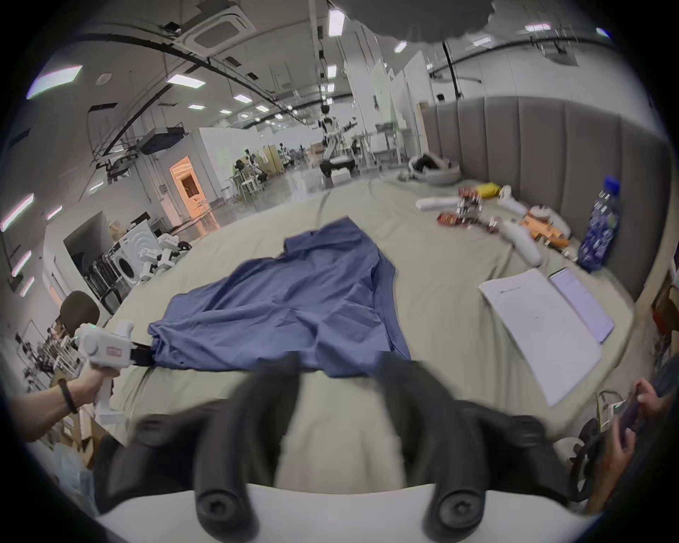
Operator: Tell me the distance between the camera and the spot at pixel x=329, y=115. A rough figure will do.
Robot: 11 feet
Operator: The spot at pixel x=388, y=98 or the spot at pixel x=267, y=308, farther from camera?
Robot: the spot at pixel x=388, y=98
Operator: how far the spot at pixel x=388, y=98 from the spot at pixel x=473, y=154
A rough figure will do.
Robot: 11 feet
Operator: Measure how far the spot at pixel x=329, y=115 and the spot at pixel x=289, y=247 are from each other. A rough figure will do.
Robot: 14 feet
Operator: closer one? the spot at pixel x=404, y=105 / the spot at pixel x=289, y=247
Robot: the spot at pixel x=289, y=247
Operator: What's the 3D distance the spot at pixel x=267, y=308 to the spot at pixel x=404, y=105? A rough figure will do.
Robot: 13 feet
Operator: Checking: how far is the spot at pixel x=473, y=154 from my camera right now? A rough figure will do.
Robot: 2 feet
